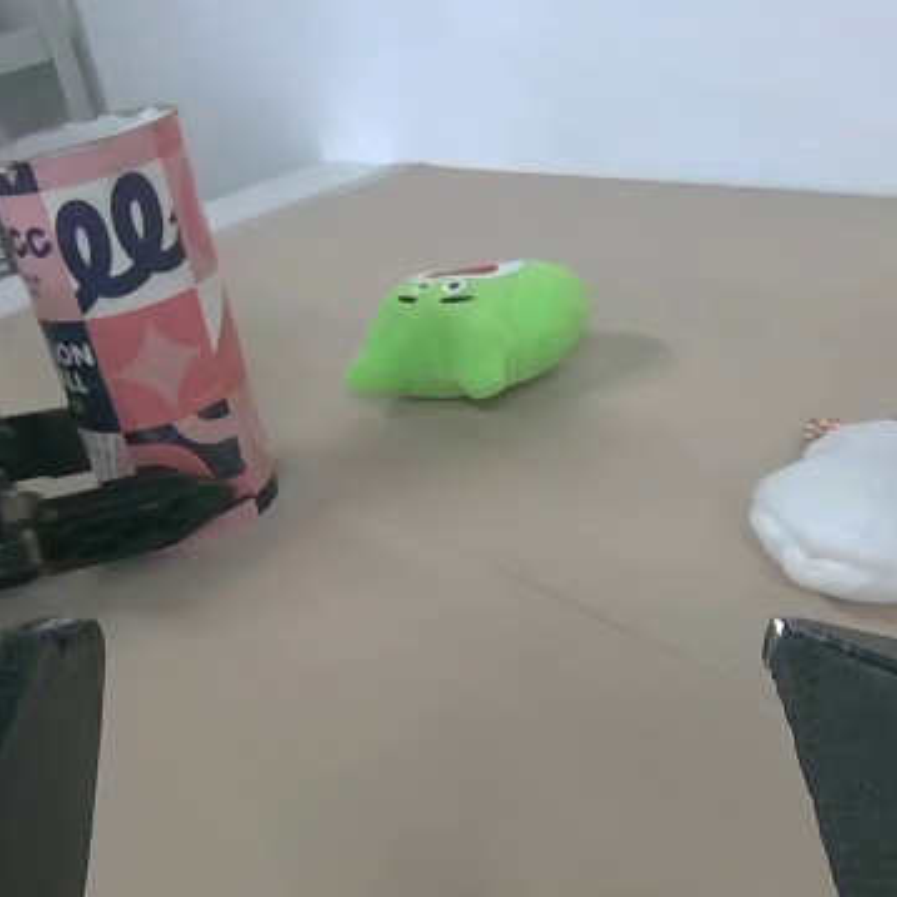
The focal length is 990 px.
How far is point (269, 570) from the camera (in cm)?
37.9
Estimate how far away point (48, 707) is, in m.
0.081
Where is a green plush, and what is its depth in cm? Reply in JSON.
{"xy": [474, 331], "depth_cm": 42.6}
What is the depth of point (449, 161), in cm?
86.3
